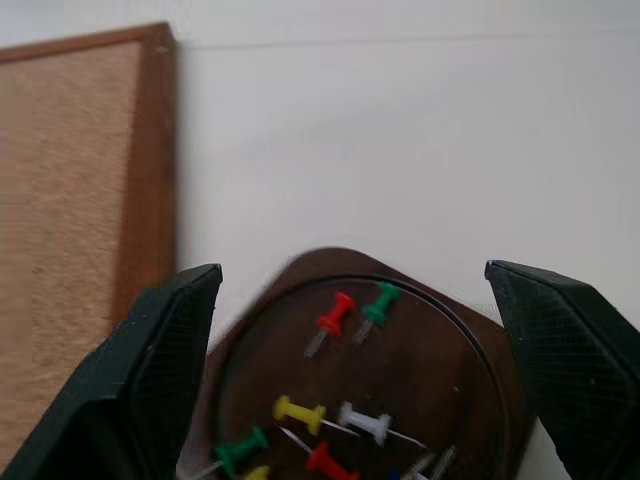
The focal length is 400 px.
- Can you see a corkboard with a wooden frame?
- Yes, on the left
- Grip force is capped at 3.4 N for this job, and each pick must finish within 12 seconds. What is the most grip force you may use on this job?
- The grip force is capped at 3.4 N.
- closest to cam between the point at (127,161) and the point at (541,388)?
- The point at (541,388).
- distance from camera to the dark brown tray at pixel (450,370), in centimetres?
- 12.2 centimeters.
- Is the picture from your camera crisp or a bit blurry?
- A bit blurry
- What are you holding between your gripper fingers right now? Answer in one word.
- Nothing
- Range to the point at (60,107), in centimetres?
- 22.1 centimeters.
